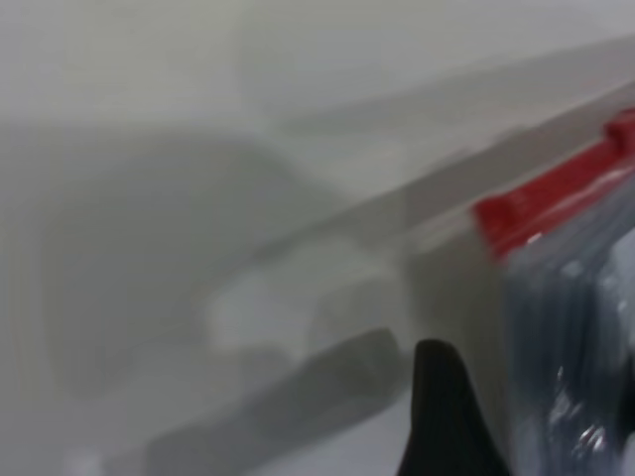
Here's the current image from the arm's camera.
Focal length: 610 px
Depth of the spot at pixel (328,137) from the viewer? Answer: approximately 5.4 inches
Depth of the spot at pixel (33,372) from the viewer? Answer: approximately 4.2 inches
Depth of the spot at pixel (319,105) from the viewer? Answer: approximately 5.4 inches
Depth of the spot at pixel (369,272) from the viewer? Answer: approximately 5.5 inches
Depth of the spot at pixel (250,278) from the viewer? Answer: approximately 4.9 inches
